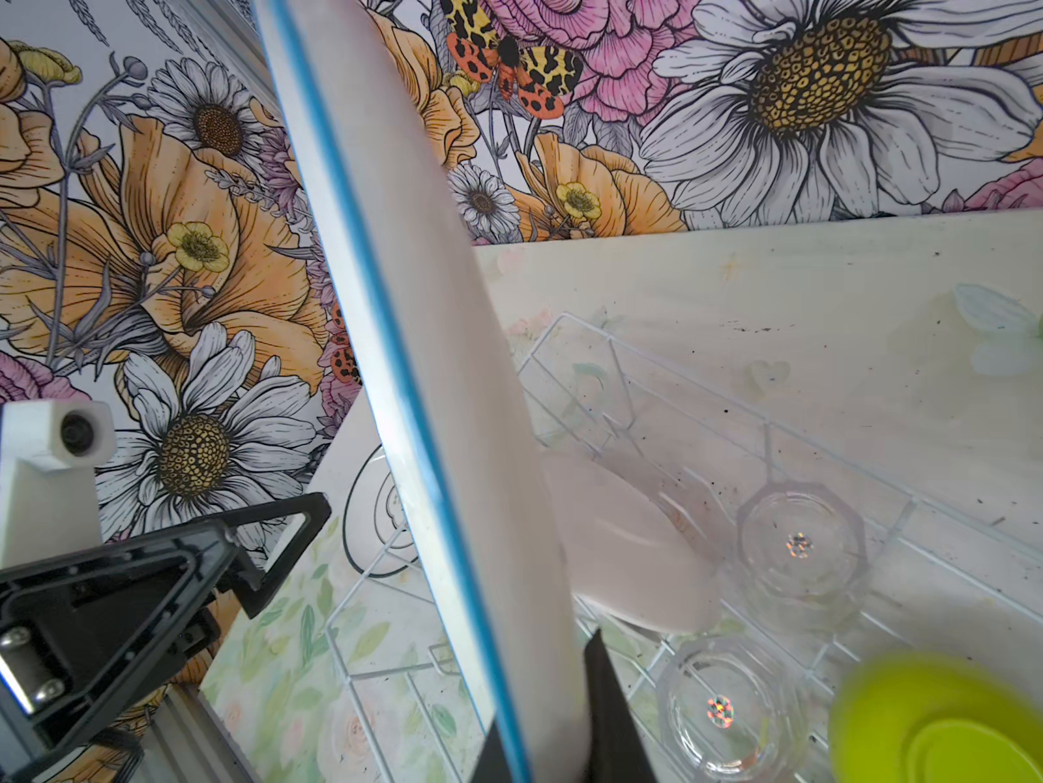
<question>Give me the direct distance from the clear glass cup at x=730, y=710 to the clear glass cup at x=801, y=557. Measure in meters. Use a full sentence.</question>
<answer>The 3D distance between the clear glass cup at x=730, y=710 and the clear glass cup at x=801, y=557 comes to 0.083 metres.</answer>
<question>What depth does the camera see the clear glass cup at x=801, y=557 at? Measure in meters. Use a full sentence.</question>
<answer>The distance from the camera to the clear glass cup at x=801, y=557 is 0.239 metres.</answer>
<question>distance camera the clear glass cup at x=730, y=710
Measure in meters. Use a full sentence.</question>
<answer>The clear glass cup at x=730, y=710 has a depth from the camera of 0.223 metres.</answer>
